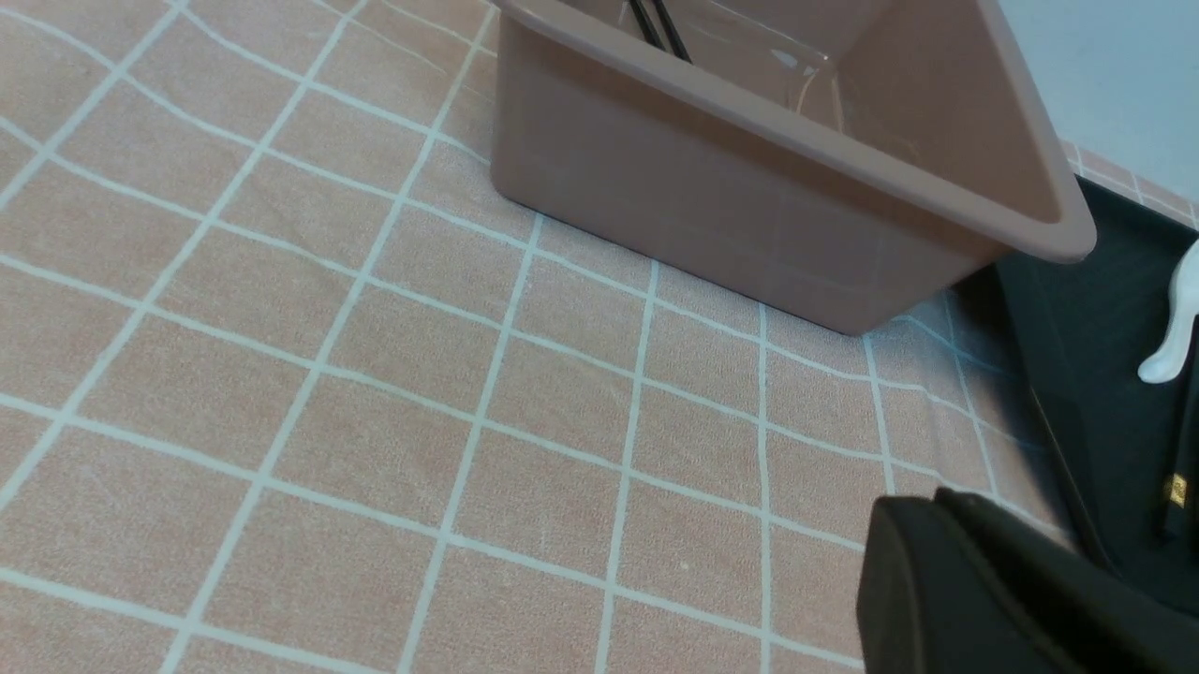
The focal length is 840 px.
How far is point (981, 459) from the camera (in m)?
0.324
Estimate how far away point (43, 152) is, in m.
0.244
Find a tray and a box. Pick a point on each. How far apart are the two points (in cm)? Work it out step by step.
Tray: at (1096, 375), depth ≈ 39.1 cm
Box: at (713, 216), depth ≈ 29.3 cm
Gap in the image plane ≈ 19.7 cm
Depth gap = 39.1 - 29.3 = 9.8 cm
Total distance = sqrt(gap in the image plane^2 + depth gap^2) = sqrt(19.7^2 + 9.8^2) = 22.0 cm
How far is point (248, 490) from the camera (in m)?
0.207
